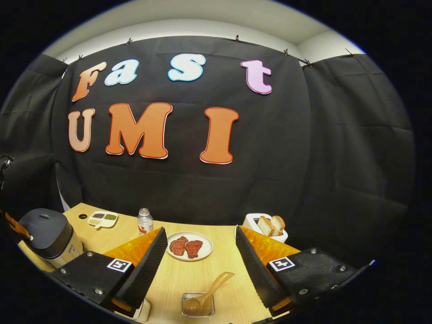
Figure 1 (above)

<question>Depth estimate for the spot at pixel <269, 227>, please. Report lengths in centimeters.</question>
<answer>42.6 cm.</answer>
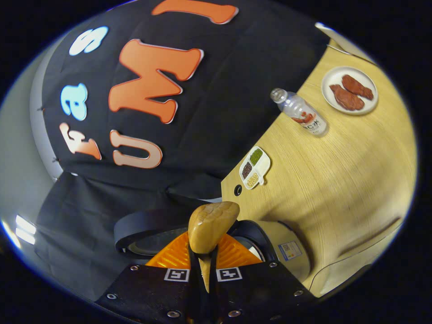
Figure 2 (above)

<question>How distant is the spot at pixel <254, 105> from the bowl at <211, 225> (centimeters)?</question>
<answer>54.1 cm.</answer>
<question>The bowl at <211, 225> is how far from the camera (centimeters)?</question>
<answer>9.0 cm.</answer>
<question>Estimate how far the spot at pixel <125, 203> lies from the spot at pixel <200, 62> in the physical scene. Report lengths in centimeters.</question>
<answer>95.1 cm.</answer>
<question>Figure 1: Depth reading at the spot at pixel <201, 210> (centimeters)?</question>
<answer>72.9 cm.</answer>
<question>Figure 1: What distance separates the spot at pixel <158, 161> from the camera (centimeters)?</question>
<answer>65.6 cm.</answer>
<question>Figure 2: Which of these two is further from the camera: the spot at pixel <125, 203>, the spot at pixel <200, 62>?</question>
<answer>The spot at pixel <125, 203>.</answer>
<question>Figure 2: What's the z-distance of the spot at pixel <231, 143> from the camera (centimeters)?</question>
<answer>66.8 cm.</answer>
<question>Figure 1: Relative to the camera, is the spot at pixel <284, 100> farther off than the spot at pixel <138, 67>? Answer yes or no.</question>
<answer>Yes.</answer>
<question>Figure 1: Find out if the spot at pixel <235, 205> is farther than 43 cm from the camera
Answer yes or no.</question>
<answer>Yes.</answer>
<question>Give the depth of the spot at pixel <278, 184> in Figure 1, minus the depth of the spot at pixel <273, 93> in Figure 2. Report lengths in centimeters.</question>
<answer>48.3 cm.</answer>
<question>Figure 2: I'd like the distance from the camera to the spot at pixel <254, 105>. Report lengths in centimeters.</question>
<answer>51.2 cm.</answer>
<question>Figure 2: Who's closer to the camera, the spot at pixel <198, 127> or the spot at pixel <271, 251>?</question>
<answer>The spot at pixel <271, 251>.</answer>
